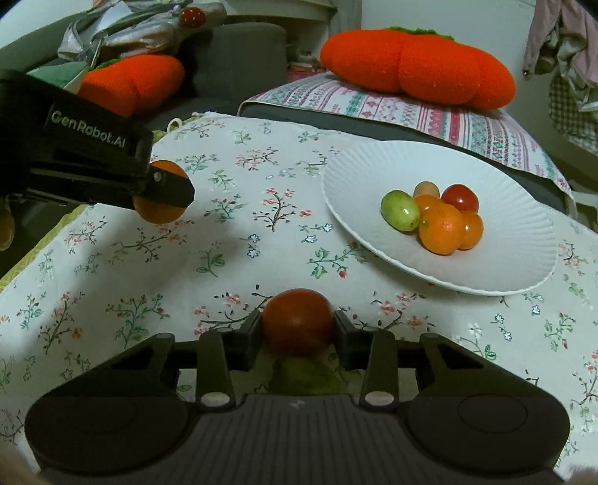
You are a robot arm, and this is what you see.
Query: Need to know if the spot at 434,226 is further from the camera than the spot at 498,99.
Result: no
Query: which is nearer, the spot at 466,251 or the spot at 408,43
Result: the spot at 466,251
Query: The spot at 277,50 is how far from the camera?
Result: approximately 49.8cm
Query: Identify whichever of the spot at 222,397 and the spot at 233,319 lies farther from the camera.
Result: the spot at 233,319
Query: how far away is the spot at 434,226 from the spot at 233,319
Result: approximately 14.9cm
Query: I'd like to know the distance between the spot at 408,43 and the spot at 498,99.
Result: approximately 15.8cm
